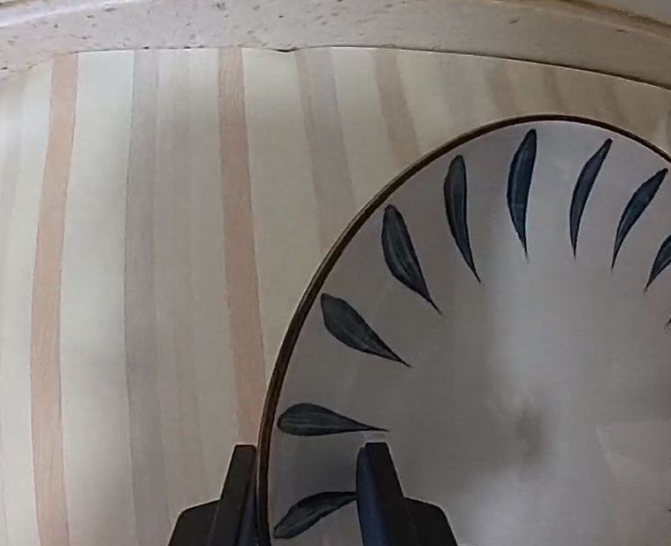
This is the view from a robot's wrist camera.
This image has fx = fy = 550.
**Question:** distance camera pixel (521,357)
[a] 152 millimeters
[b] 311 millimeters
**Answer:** a

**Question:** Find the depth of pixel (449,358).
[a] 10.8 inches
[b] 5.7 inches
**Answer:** b

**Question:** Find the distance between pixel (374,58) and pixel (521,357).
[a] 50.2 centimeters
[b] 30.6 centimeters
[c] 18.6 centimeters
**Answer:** c

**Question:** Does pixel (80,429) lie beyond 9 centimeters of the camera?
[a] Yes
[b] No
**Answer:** a

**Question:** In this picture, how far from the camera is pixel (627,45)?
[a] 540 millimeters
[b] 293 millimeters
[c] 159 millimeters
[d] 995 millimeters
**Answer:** b

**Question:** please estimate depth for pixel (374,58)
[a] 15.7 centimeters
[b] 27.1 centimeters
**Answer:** b

